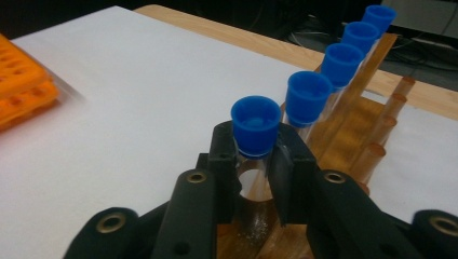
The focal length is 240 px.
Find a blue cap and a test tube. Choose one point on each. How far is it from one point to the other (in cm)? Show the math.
Blue cap: at (255, 111), depth ≈ 8.2 cm
Test tube: at (344, 56), depth ≈ 10.8 cm
Offset across the image ≈ 5.2 cm
Depth offset = 10.8 - 8.2 = 2.6 cm
Total distance = √(offset across the image² + depth offset²) = √(5.2² + 2.6²) = 5.8 cm
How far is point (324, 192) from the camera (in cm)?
6.3
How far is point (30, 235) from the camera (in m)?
0.176
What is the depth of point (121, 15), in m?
0.491
